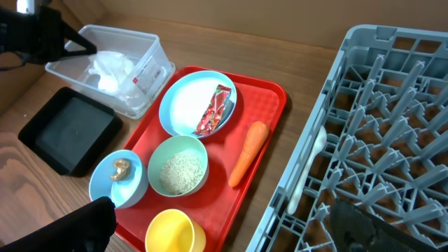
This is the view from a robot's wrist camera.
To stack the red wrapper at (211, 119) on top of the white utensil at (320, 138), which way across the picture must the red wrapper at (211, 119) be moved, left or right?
right
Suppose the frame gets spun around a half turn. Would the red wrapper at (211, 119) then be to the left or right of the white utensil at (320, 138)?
right
